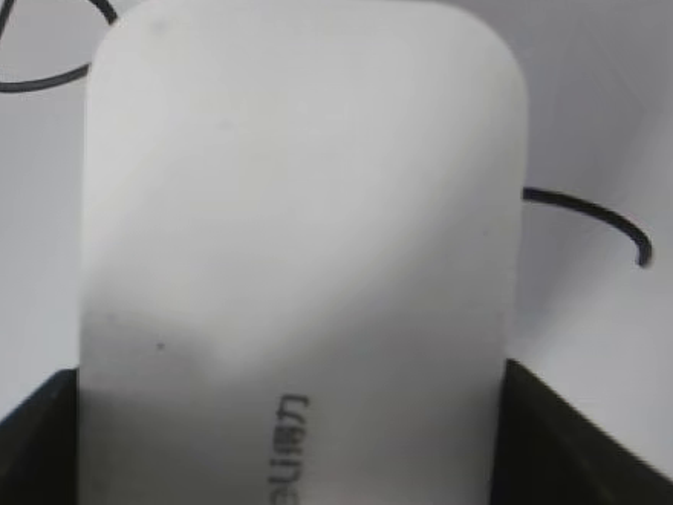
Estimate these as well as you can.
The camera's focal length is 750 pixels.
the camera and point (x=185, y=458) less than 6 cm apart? No
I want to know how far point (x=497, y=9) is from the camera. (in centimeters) About 22.2 cm
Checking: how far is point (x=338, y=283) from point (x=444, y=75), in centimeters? About 3.2 cm
